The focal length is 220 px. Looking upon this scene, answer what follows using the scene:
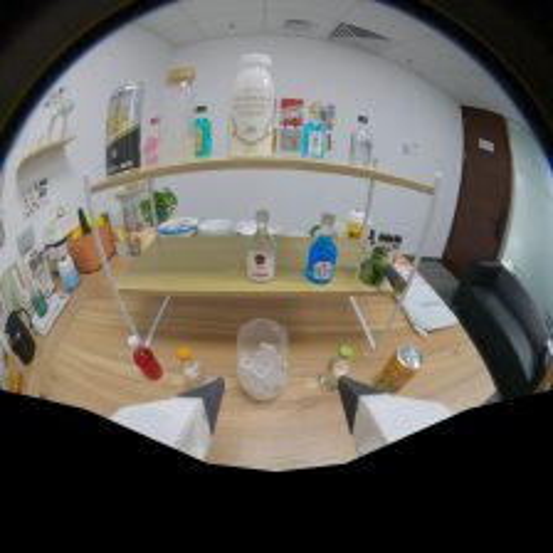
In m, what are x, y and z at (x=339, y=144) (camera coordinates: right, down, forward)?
(0.595, -1.269, 1.698)

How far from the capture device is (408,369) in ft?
0.833

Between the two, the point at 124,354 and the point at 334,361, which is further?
the point at 124,354

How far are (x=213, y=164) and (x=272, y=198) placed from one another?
1888mm

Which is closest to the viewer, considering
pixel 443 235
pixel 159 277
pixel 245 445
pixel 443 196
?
pixel 245 445

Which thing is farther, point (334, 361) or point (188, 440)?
point (334, 361)

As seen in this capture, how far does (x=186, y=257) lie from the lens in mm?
364

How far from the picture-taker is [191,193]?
1.869 m

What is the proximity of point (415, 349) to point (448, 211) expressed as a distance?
2.913 m

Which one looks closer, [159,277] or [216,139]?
[159,277]

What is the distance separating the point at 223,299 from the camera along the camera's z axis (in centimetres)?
51.7

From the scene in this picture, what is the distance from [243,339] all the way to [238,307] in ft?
0.756

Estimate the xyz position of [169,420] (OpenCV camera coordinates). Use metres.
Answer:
(-0.044, 0.058, 0.064)

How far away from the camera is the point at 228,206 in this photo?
1.977m

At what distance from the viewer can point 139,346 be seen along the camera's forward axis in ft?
0.936

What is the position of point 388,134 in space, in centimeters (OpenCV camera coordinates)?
(115.1, -147.5, 160.7)

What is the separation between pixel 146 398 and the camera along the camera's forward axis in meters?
0.276

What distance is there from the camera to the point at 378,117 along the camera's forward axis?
4.935 ft

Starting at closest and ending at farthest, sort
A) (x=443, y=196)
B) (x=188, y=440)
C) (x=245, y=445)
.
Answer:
(x=188, y=440) → (x=245, y=445) → (x=443, y=196)

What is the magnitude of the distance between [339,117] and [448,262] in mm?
2383

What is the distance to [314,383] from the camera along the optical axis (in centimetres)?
33.7

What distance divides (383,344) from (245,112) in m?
0.476

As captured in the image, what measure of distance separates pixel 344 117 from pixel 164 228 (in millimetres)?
1920
